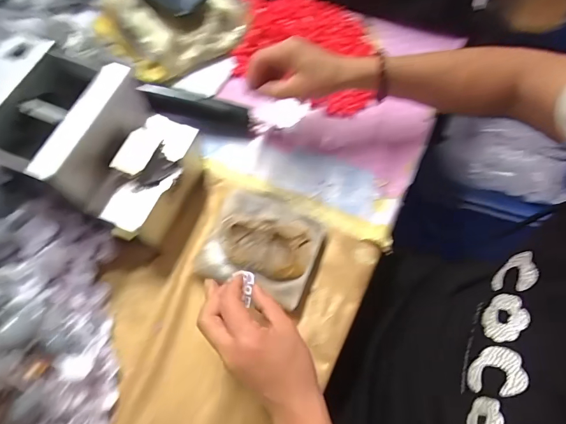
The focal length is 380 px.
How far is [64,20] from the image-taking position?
559mm

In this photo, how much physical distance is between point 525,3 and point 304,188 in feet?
3.528

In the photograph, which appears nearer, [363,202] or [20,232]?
[20,232]

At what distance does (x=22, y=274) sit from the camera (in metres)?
0.359

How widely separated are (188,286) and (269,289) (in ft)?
0.295

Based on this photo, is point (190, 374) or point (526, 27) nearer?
point (190, 374)

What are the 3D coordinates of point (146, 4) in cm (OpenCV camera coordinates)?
(-18.6, -28.3, 52.1)

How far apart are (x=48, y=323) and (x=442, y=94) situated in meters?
0.472

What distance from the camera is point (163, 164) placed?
0.387 m

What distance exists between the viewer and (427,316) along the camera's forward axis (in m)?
0.433

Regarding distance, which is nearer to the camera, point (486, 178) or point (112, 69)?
point (112, 69)

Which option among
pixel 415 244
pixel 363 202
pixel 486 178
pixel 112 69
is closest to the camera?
pixel 112 69

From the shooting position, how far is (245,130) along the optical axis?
0.500 m

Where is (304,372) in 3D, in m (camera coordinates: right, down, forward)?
(0.017, 0.128, 0.304)

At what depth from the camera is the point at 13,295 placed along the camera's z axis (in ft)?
1.153

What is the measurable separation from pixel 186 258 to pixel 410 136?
33.0 cm

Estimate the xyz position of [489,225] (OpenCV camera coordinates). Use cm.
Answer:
(55.1, 3.7, 101.9)

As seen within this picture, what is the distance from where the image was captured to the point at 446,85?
424 millimetres

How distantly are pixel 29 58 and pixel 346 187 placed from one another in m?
0.359

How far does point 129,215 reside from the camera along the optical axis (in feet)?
1.206

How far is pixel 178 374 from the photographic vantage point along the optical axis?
381mm

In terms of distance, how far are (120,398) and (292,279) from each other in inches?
7.99

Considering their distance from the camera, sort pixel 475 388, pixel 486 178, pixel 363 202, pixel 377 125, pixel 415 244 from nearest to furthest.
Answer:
pixel 475 388
pixel 363 202
pixel 377 125
pixel 486 178
pixel 415 244
